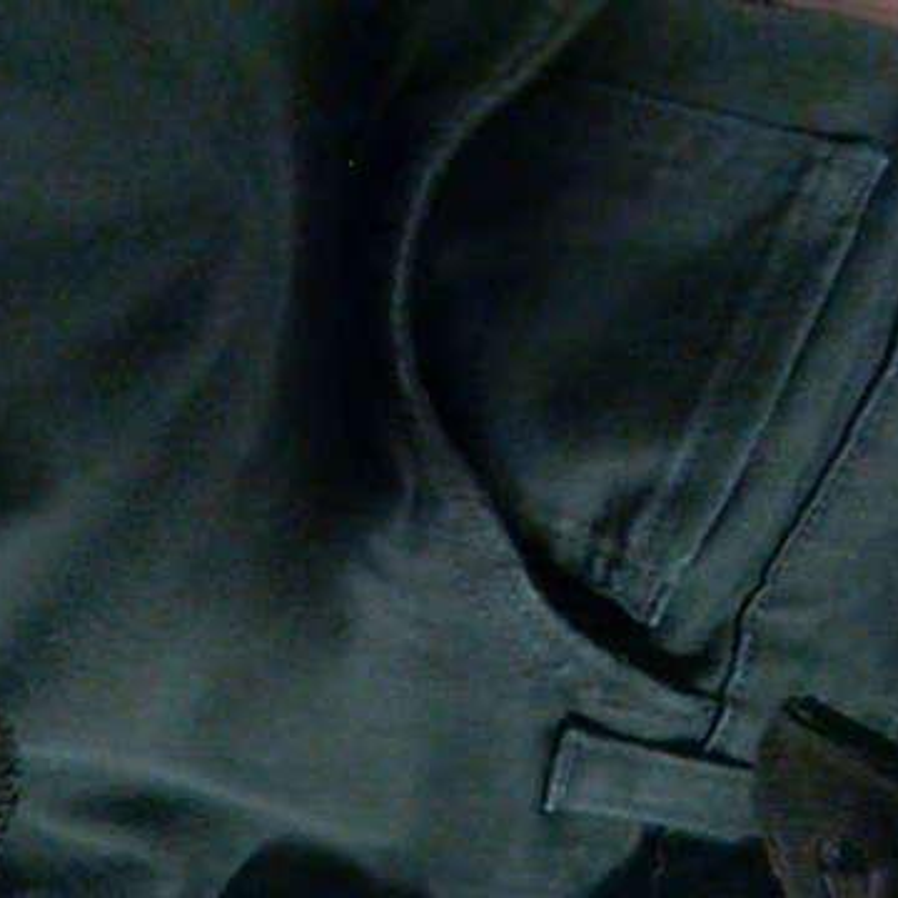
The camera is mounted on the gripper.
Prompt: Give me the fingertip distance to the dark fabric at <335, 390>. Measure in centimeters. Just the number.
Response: 6.7

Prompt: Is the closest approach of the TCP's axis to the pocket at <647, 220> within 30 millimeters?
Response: No

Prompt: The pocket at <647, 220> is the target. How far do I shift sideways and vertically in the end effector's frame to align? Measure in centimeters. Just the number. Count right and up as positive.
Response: (4.1, 5.1)

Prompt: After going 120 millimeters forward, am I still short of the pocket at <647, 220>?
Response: No

